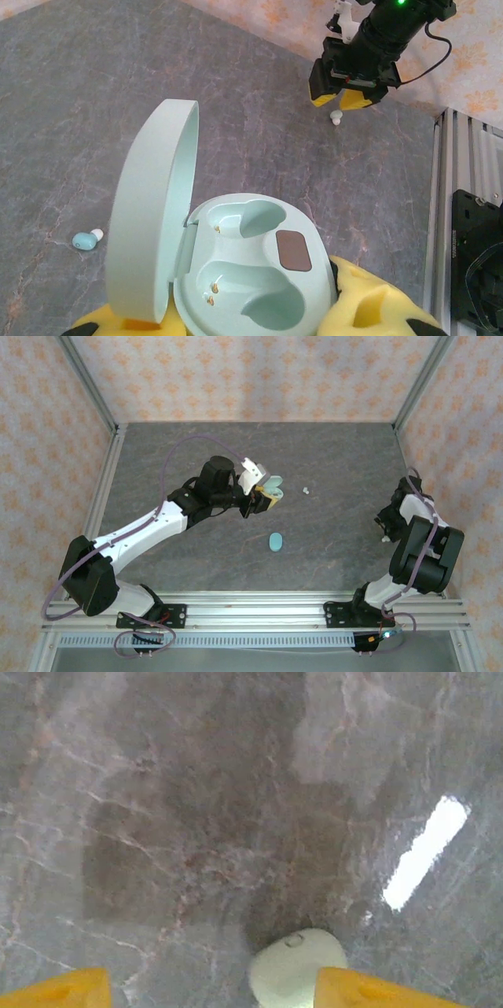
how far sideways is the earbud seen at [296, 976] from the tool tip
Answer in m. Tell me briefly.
Maybe 0.018m to the right.
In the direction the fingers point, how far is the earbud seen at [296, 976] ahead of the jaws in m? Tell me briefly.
Close to 0.008m.
